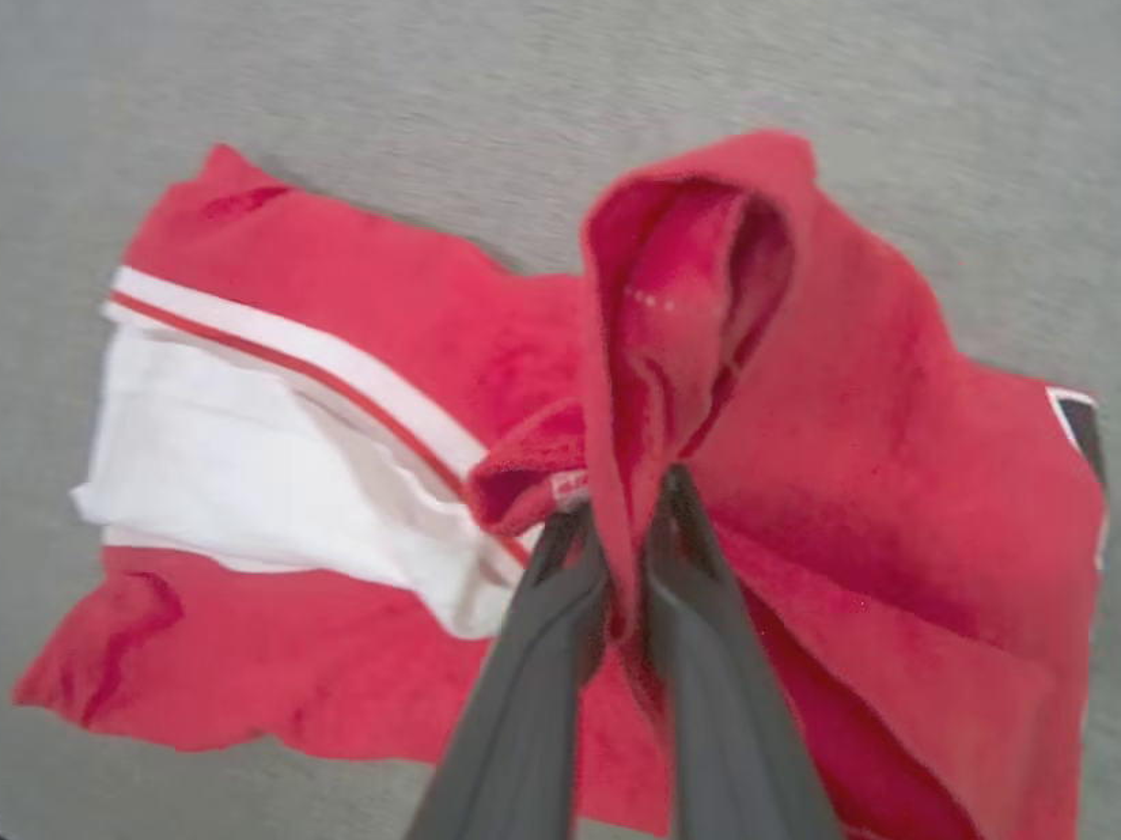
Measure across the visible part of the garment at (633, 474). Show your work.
True size ≈ 26.2 cm
Edge pixels: (100, 423), (1102, 519)
Size in the image = √((1102 - 100)² + (519 - 423)²) = 1007 px
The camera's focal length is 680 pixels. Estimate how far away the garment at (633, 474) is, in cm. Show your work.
Distance = focal length · true size / size in the image = 680 · 26.2 / 1007 = 17.7 cm
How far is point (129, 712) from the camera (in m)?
0.183
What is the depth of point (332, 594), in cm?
17.9
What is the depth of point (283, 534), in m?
0.165
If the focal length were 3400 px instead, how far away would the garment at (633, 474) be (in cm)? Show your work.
Distance = focal length · true size / size in the image = 3400 · 26.2 / 1007 = 88.5 cm
